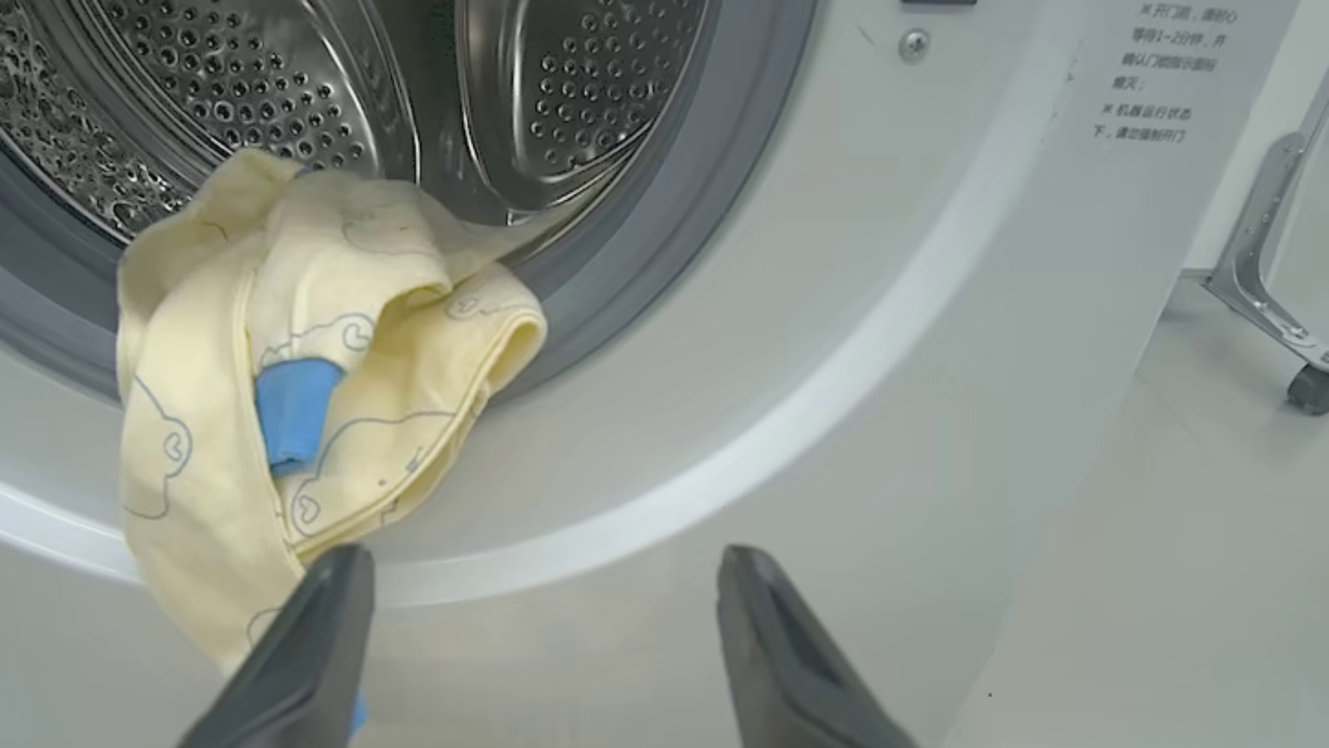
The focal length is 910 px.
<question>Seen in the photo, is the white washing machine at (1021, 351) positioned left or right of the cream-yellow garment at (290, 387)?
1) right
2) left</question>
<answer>1</answer>
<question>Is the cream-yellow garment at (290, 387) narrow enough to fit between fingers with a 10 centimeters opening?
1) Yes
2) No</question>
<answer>2</answer>
